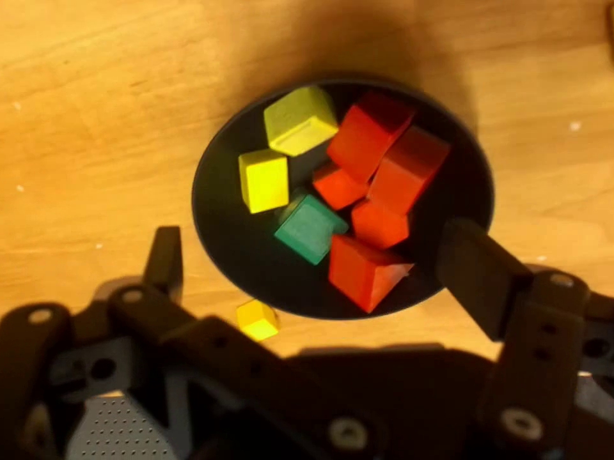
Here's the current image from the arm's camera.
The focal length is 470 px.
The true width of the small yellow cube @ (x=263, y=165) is 0.030 m.
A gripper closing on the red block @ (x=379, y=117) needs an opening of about 0.030 m.
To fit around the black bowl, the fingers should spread 0.163 m.
